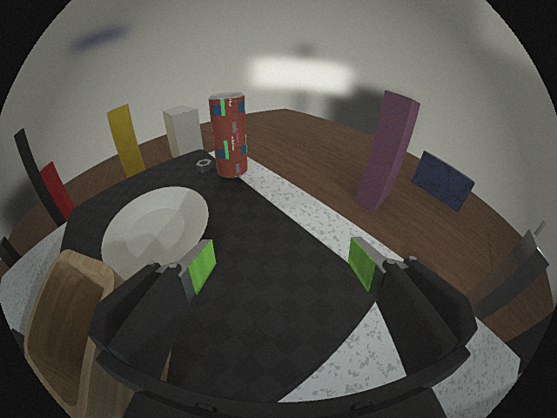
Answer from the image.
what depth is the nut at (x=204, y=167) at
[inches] 11.8
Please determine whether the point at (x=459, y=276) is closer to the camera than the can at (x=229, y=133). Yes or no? No
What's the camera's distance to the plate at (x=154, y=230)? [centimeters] 19.3
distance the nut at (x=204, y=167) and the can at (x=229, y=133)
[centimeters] 9.4
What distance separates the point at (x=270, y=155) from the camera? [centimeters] 249.5
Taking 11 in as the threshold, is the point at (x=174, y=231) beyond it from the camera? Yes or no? No
